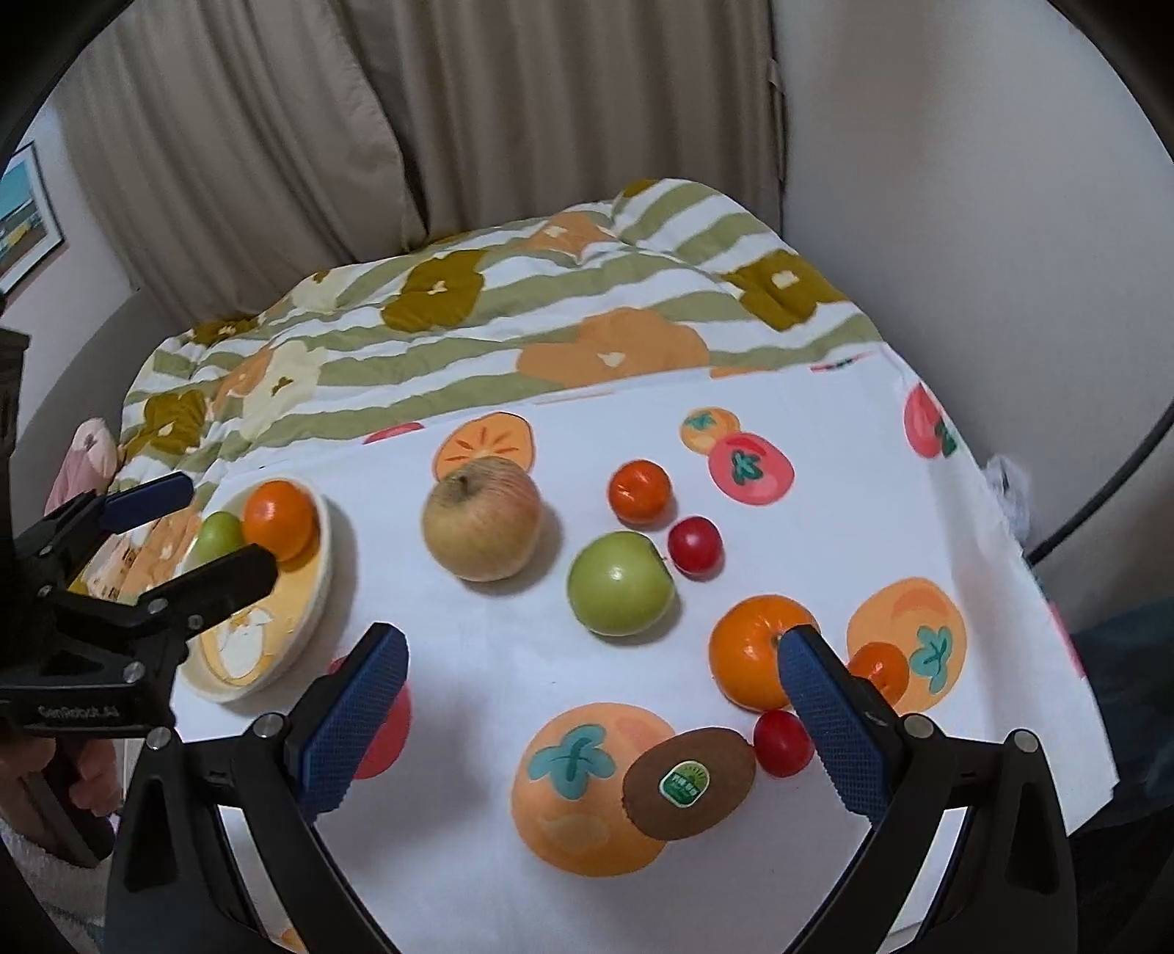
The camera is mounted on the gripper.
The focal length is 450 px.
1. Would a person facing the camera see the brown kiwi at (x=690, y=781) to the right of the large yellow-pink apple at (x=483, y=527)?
no
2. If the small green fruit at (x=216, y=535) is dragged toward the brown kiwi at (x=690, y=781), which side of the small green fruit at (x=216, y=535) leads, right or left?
right
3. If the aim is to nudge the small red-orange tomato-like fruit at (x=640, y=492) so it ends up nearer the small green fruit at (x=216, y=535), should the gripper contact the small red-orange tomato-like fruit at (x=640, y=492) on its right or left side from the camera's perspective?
right
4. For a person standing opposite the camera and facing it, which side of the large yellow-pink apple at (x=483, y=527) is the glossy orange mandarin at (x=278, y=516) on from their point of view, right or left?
right
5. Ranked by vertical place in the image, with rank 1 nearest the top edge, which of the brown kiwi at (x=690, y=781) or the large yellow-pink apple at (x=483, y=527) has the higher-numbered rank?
the brown kiwi
